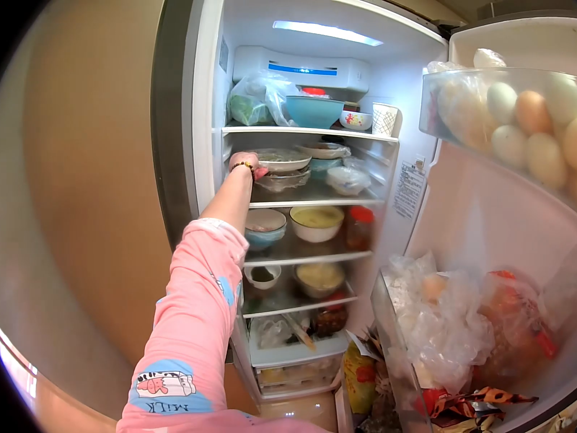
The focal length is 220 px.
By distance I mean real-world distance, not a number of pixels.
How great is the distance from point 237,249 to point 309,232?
1.271 ft

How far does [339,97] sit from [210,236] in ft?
2.51

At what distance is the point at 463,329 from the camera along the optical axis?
20.2 cm

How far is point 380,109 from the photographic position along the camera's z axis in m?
0.48

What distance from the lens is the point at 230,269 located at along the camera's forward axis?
11.70 inches

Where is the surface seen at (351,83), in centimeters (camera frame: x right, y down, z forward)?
(19.0, -42.4, 59.5)

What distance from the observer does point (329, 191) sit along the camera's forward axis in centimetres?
78.2

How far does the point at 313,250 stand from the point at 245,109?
687 millimetres

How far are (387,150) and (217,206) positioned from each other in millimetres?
472

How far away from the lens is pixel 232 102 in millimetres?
484

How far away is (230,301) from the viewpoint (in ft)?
0.90

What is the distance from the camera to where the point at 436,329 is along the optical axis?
23.2cm

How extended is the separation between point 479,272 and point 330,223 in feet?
1.61

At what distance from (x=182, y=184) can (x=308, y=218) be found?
479mm

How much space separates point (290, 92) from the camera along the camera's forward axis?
534 millimetres

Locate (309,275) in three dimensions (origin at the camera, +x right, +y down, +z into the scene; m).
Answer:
(0.085, 0.245, 0.899)

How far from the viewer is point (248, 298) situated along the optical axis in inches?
40.80

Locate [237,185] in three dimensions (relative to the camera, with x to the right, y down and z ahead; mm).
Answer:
(-90, -53, 385)
